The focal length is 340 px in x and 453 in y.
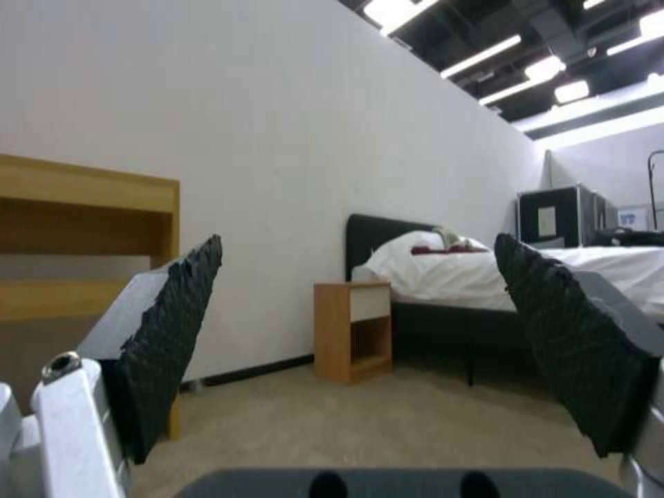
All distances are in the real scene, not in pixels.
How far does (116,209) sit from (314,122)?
1416mm

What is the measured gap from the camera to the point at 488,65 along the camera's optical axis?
19.762 feet

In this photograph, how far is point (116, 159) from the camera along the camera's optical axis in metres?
1.634

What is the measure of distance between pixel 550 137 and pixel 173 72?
5.760m

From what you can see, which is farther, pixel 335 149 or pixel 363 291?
pixel 335 149

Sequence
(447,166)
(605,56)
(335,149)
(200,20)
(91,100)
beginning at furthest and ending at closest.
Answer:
(605,56), (447,166), (335,149), (200,20), (91,100)

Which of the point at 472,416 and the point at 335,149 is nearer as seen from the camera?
the point at 472,416

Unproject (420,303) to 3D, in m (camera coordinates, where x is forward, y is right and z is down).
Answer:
(2.103, 0.545, 0.252)

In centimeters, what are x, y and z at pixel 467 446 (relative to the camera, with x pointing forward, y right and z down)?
(127.2, 50.8, 55.6)

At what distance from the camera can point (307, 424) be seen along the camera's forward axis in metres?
1.455

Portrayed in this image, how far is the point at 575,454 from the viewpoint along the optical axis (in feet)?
3.952

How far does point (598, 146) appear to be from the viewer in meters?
4.722

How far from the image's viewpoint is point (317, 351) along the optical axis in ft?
6.944

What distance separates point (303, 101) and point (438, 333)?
1.473 m

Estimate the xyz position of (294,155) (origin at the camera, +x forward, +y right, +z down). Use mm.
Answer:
(2316, -264, -485)

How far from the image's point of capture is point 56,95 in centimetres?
149.2

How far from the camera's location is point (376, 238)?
9.166ft

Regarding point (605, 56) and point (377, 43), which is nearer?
point (377, 43)

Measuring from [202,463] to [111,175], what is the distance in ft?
2.903

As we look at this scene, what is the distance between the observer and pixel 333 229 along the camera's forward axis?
8.340 ft

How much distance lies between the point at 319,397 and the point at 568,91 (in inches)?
262.81

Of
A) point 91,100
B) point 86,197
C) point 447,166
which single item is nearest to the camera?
point 86,197

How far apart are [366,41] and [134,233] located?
211.4cm
